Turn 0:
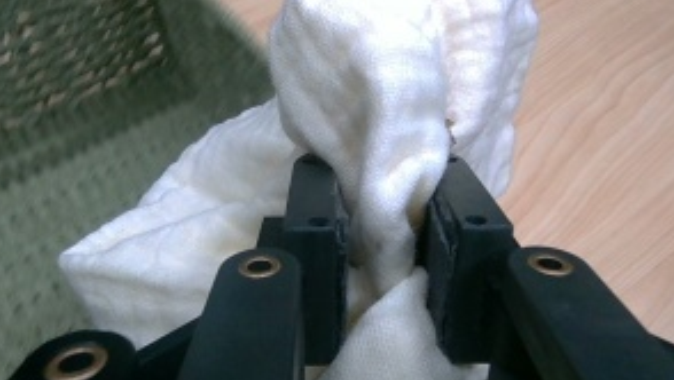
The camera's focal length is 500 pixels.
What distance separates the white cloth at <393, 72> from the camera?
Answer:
9.1 cm
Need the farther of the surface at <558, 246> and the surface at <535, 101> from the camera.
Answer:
the surface at <535, 101>
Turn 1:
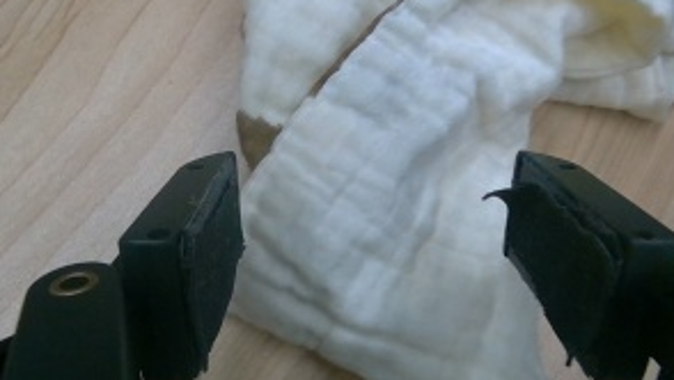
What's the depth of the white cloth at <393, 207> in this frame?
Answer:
10.0 cm
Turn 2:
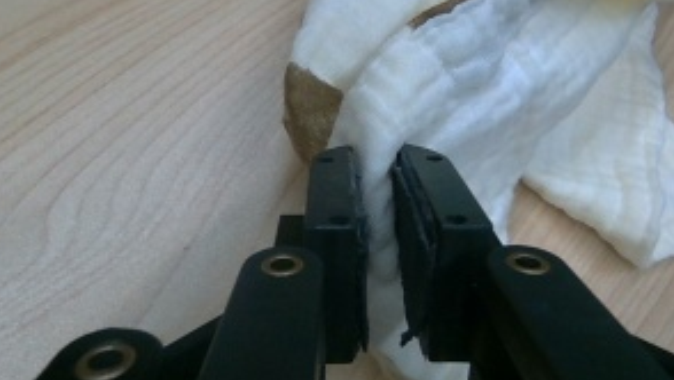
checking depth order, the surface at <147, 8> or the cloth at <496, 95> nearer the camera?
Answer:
the cloth at <496, 95>
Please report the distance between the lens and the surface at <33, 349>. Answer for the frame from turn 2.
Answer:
11.9 cm
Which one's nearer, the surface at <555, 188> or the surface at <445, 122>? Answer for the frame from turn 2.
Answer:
the surface at <445, 122>
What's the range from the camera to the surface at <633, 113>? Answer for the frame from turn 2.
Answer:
17.6 cm
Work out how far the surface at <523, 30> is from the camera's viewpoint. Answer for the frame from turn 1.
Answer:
12.1 cm
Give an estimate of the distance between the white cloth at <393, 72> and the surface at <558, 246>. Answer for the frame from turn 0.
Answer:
27.4 cm
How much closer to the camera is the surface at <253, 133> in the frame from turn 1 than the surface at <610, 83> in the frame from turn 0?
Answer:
29.8 cm
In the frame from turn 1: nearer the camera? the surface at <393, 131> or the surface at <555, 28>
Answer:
the surface at <393, 131>
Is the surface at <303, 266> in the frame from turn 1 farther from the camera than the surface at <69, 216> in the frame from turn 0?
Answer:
no
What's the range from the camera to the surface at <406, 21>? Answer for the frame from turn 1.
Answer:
10.5 cm
